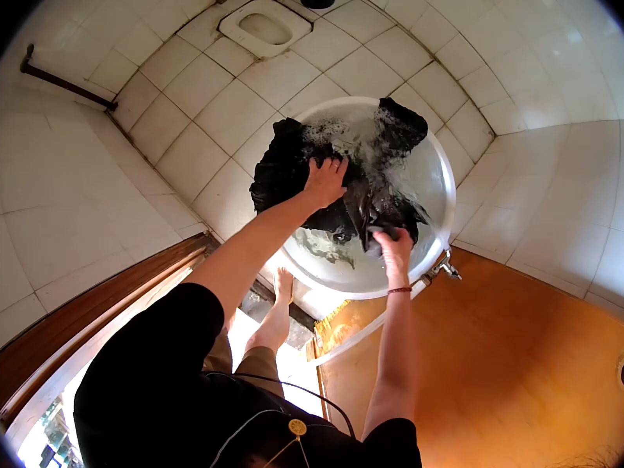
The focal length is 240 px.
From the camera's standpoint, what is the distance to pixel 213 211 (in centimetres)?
104.4

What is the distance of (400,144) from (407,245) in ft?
0.877

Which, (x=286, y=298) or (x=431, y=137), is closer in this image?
(x=431, y=137)

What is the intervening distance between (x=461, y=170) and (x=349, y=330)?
0.993 metres

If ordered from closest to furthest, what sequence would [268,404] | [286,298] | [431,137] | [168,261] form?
[268,404] → [431,137] → [168,261] → [286,298]

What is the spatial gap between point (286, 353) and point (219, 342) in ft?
2.110

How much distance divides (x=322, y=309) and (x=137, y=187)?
0.976m

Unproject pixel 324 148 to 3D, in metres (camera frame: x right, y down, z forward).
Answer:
(0.027, -0.195, 0.526)

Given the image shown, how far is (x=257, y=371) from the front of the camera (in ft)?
1.816

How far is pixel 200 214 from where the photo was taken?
1.050m

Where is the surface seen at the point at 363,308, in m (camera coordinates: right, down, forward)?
(0.194, 0.279, 0.864)

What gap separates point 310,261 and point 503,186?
34.58 inches

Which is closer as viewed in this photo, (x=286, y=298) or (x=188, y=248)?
(x=188, y=248)

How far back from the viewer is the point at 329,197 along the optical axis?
492 mm

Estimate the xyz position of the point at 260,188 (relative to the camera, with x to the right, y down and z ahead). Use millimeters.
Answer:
(-113, -101, 517)

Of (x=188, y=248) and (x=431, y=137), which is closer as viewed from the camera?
(x=431, y=137)

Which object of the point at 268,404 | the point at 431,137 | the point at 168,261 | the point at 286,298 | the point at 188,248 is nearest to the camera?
the point at 268,404

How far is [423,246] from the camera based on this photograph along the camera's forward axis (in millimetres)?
628

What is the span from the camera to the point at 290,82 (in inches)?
38.85

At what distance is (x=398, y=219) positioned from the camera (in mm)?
577

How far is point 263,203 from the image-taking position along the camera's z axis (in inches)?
20.71

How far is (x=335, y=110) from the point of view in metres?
0.507

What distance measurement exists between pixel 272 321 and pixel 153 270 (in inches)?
16.58
